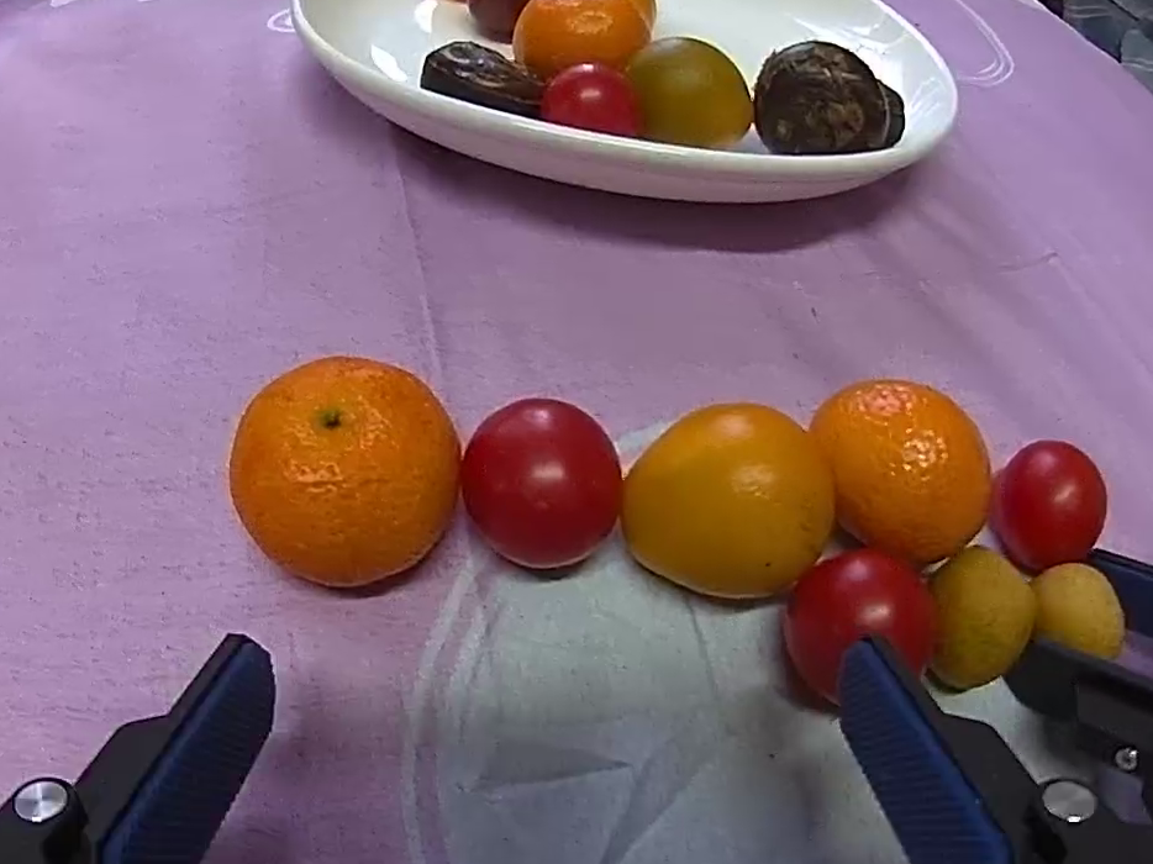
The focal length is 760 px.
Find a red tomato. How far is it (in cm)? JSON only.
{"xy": [541, 467], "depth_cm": 13.6}
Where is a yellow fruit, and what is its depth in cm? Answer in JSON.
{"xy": [726, 505], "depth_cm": 13.0}
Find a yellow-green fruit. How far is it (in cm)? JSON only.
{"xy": [986, 606], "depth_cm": 12.9}
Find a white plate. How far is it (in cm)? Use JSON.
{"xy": [369, 10], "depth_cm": 25.9}
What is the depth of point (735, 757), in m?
0.130
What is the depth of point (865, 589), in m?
0.126
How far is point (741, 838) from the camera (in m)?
0.121
